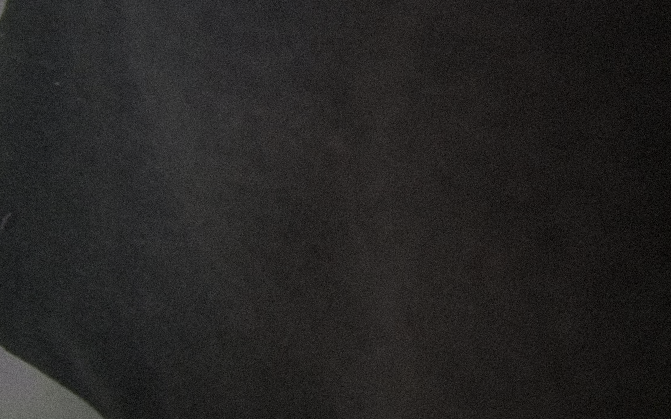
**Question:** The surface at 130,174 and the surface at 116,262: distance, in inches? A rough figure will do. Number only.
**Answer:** 1

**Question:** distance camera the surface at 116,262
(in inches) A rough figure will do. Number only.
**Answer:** 5

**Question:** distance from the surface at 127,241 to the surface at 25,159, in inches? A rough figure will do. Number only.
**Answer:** 2

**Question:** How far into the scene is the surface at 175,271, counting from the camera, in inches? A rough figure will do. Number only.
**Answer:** 4

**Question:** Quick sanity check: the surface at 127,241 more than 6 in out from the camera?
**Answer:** no

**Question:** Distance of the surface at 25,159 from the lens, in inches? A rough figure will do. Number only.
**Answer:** 6

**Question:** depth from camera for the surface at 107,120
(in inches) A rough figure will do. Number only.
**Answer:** 5

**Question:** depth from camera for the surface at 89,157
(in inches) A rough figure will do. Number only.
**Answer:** 5

